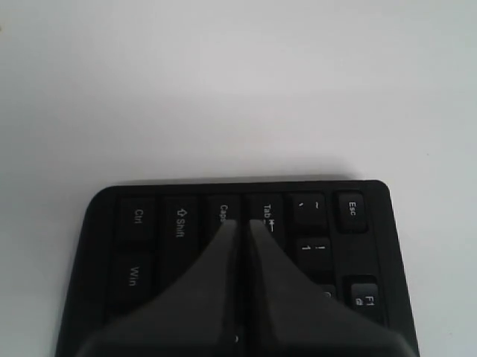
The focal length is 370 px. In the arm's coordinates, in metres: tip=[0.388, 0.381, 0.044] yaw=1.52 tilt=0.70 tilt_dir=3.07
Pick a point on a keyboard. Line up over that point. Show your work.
Keyboard: at (144, 233)
Spot straight below the gripper: (236, 274)
Error right in the image ≈ -0.040 m
Error up in the image ≈ 0.015 m
Image right, in the arm's axes = (cos(yaw), sin(yaw)) = (cos(1.52), sin(1.52)) = (0.051, 0.999)
Image up, in the arm's axes = (-sin(yaw), cos(yaw)) = (-0.999, 0.051)
Move = error right × image right + error up × image up = -0.040 × (0.051, 0.999) + 0.015 × (-0.999, 0.051) = (-0.017, -0.039) m
Goal = tip + move = (0.388, 0.381) + (-0.017, -0.039) = (0.371, 0.342) m
Distance to move = √((-0.017)² + (-0.039)²) = 0.043 m
Already lined up (within 0.02 m)? 0.043 ≥ 0.02, so no
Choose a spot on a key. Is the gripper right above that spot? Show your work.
Key: at (179, 233)
Spot straight below the gripper: (236, 274)
Error right in the image ≈ -0.025 m
Error up in the image ≈ 0.015 m
Image right, in the arm's axes = (cos(yaw), sin(yaw)) = (cos(1.52), sin(1.52)) = (0.051, 0.999)
Image up, in the arm's axes = (-sin(yaw), cos(yaw)) = (-0.999, 0.051)
Move = error right × image right + error up × image up = -0.025 × (0.051, 0.999) + 0.015 × (-0.999, 0.051) = (-0.016, -0.024) m
Goal = tip + move = (0.388, 0.381) + (-0.016, -0.024) = (0.372, 0.357) m
Distance to move = √((-0.016)² + (-0.024)²) = 0.029 m
Lined up (within 0.02 m)? 0.029 ≥ 0.02, so no
